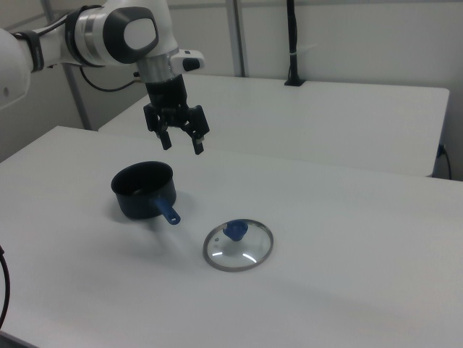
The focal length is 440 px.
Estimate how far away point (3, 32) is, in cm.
58.0
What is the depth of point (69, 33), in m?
0.750
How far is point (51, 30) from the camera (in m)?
0.750
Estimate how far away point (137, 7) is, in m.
0.747
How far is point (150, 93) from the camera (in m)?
0.862
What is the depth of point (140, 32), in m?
0.737
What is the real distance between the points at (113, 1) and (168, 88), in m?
0.182
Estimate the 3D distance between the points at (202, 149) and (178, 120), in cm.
8.0
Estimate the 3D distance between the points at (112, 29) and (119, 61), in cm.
5.3
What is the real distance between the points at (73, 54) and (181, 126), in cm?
24.0
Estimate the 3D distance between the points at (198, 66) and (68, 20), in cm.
24.1
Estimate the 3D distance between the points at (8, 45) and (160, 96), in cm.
32.3
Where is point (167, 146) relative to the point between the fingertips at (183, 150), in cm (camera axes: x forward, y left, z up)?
2.0, 3.7, 0.9
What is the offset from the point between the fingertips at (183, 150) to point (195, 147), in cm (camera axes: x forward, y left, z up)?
-4.3, -3.0, 0.4
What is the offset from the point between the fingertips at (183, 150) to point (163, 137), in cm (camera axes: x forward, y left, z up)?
0.5, 4.5, 2.9
